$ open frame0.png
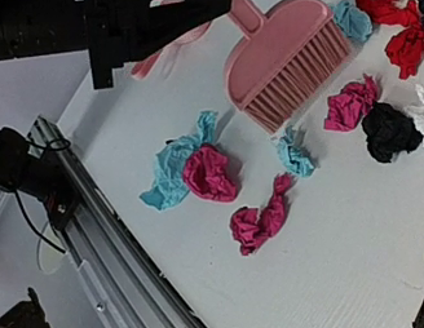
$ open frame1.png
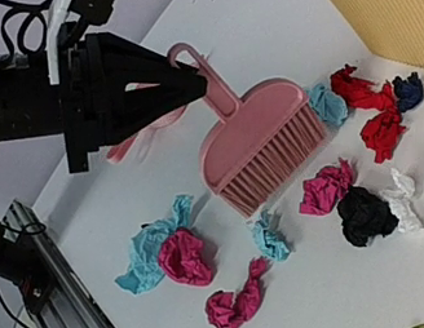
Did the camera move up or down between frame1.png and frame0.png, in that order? down
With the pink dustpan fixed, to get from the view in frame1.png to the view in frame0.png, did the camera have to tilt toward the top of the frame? no
